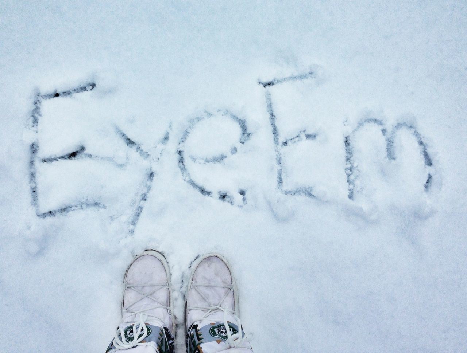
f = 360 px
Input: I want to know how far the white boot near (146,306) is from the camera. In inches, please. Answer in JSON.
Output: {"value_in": 28.5}
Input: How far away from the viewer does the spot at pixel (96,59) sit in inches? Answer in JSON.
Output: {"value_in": 30.0}
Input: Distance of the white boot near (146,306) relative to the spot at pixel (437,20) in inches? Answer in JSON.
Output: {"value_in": 34.8}
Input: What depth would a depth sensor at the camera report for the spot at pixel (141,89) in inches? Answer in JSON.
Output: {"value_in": 29.9}
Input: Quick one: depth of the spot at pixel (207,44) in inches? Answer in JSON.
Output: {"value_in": 30.3}
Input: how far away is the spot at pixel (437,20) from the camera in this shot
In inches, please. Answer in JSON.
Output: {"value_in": 31.3}
